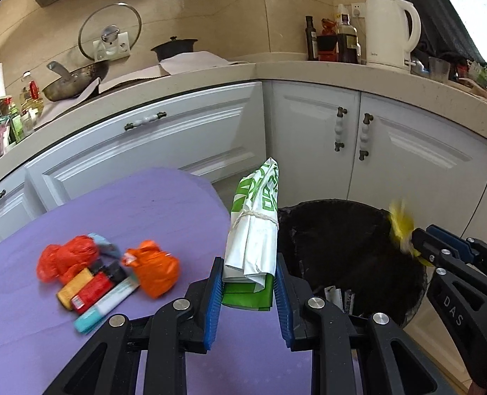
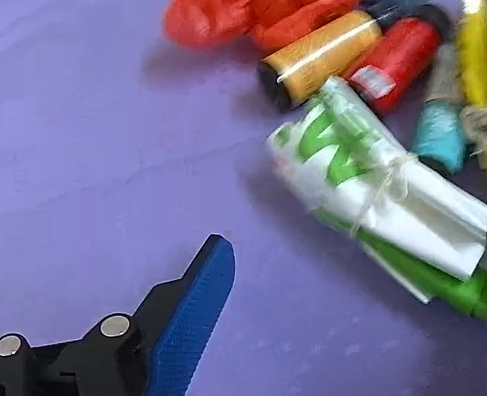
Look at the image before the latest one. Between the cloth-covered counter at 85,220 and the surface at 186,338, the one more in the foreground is the surface at 186,338.
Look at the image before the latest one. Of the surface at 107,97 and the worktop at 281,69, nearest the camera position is the surface at 107,97.
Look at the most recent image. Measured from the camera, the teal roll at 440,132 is 12.5 centimetres away.
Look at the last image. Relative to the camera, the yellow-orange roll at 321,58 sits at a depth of 15.4 centimetres.
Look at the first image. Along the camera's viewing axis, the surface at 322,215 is 38.4 centimetres out.
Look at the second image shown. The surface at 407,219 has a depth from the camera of 10.7 centimetres.
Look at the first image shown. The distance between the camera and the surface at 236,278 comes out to 9.7 centimetres.
